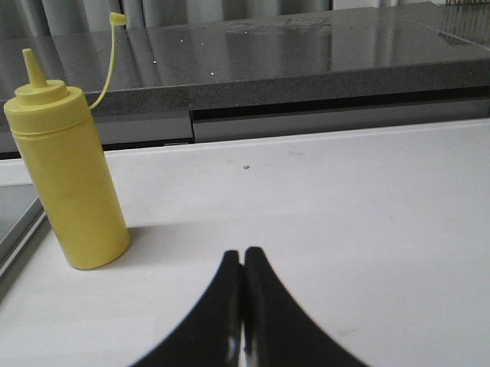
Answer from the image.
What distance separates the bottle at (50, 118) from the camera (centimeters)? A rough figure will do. The bottle at (50, 118) appears at a camera distance of 30 cm.
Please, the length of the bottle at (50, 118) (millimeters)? The longest visible dimension of the bottle at (50, 118) is 201 mm.
